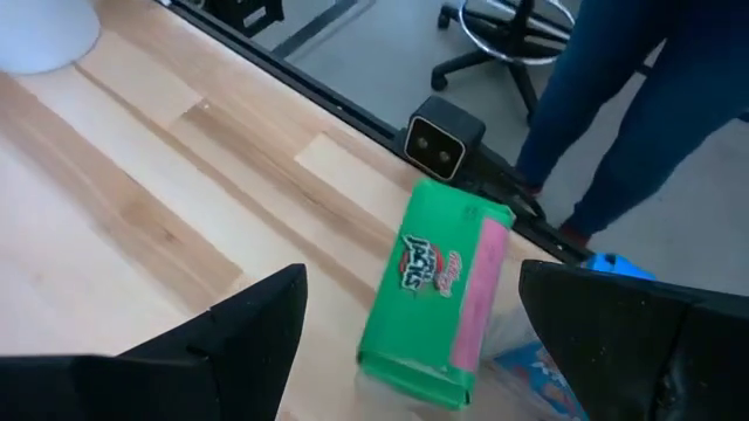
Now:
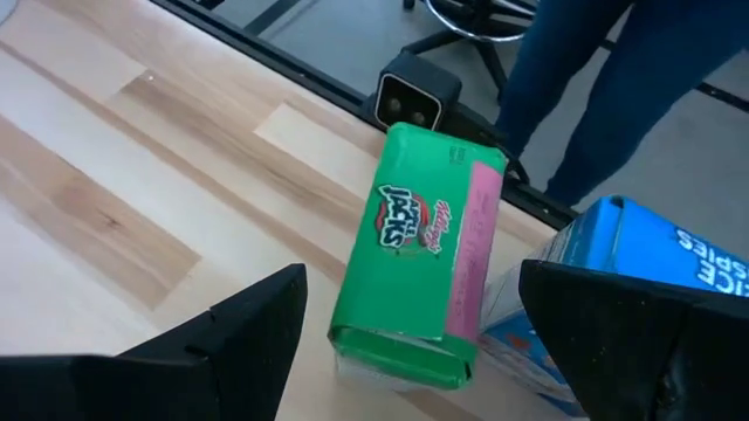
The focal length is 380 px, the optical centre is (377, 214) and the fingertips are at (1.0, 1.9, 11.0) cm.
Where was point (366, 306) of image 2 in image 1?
[388, 338]
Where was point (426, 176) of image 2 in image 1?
[443, 229]
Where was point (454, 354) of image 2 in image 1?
[457, 383]
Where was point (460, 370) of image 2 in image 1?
[461, 396]
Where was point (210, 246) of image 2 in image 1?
[251, 262]
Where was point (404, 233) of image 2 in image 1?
[421, 277]
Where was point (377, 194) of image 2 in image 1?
[401, 242]
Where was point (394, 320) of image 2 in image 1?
[409, 351]
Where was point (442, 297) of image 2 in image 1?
[450, 335]
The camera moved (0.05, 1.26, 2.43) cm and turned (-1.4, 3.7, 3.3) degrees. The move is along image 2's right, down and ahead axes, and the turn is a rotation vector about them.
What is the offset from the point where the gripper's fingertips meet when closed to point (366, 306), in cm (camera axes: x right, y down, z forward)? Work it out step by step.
Same point in image 1: (388, 338)
Lens distortion: small
Corrected for the turn = (388, 338) rotated by (1.4, -3.7, -3.3) degrees = (370, 328)
Disparity in y = 328 − 306 = 22 px
Pixels from centre = 328 − 214 = 114 px
Depth = (focal length × move down − pixels from centre × move ahead) / disparity = (380 × 1.26 − 114 × 2.43) / 22 = (478.8 − 277.02) / 22 = 201.78 / 22 = 9.2 cm
Right of the camera = (x − centre x) × depth / focal length = (366 − 377) × 9.2 / 380 = -0.3 cm
Down from the camera = (y − centre y) × depth / focal length = (306 − 214) × 9.2 / 380 = 2.2 cm
From the fingertips = (right, down, depth) − fingertips = (-0.3, 2.2, 9.2) − (1.0, 1.9, 11.0) = (-1.3, 0.3, -1.8) cm
Between the fingers? yes
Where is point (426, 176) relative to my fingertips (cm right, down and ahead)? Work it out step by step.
Same point in image 1: (443, 229)
Lens distortion: small
Corrected for the turn = (443, 229) rotated by (1.4, -3.7, -3.3) degrees = (418, 217)
Disparity in y = 217 − 176 = 41 px
Pixels from centre = 217 − 214 = 3 px
Depth = (focal length × move down − pixels from centre × move ahead) / disparity = (380 × 1.26 − 3 × 2.43) / 41 = (478.8 − 7.29) / 41 = 471.51 / 41 = 11.5 cm
Right of the camera = (x − centre x) × depth / focal length = (426 − 377) × 11.5 / 380 = 1.5 cm
Down from the camera = (y − centre y) × depth / focal length = (176 − 214) × 11.5 / 380 = -1.1 cm
From the fingertips = (right, down, depth) − fingertips = (1.5, -1.1, 11.5) − (1.0, 1.9, 11.0) = (0.5, -3.0, 0.5) cm
Between the fingers? no
